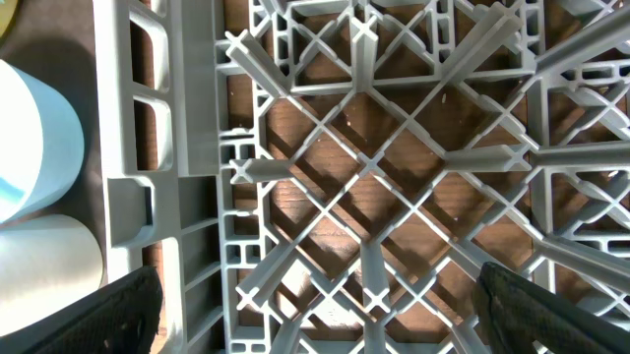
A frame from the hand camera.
fingertips to the light blue bowl at (40, 126) along approach axis (meters): 0.119
lateral correction for the light blue bowl at (40, 126): left
